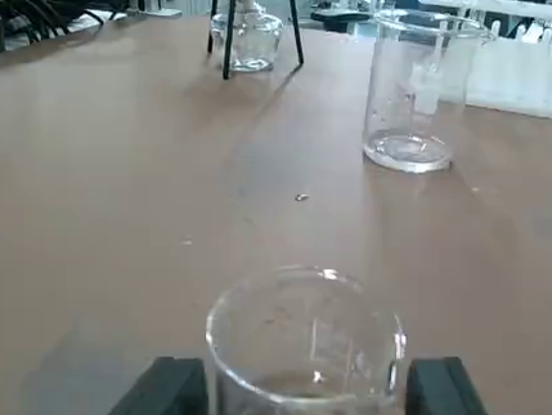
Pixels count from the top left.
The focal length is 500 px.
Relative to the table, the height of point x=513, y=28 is 3.1 in.
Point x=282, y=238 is 0.0 in above the table.
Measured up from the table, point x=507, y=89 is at 0.8 in.
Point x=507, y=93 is 0.6 in above the table.
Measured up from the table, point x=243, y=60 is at 0.6 in.
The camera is 5.7 in above the table.
